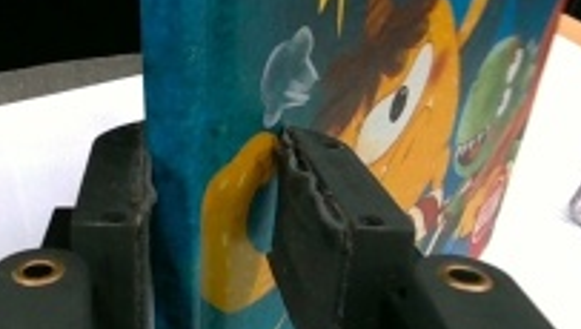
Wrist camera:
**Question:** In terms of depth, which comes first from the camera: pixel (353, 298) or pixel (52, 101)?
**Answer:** pixel (353, 298)

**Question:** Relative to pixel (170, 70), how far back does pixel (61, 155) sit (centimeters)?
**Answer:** 22.1 cm

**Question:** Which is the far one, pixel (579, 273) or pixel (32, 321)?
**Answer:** pixel (579, 273)

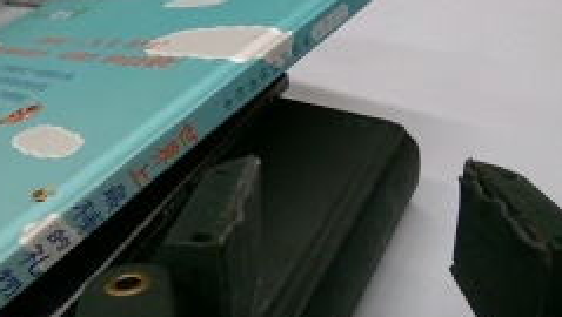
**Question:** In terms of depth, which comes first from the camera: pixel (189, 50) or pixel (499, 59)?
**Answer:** pixel (189, 50)

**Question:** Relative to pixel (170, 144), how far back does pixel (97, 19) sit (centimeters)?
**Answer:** 12.4 cm

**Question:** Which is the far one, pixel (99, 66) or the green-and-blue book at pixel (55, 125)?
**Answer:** pixel (99, 66)

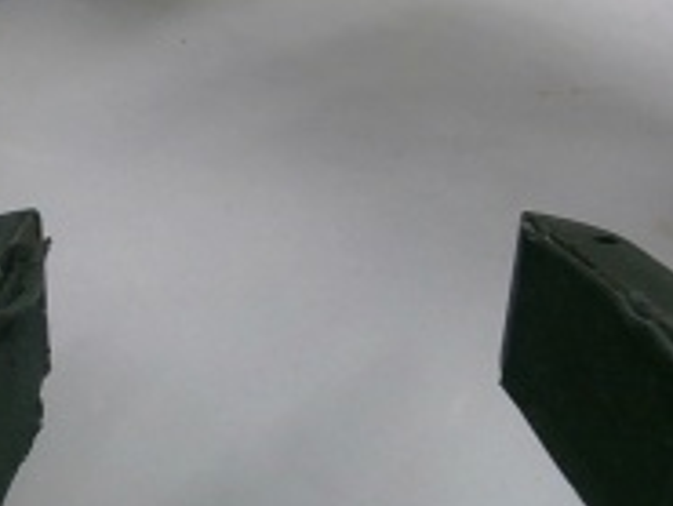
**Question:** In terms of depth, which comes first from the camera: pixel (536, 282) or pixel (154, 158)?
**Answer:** pixel (536, 282)

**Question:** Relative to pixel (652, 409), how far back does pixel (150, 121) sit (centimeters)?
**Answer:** 13.2 cm

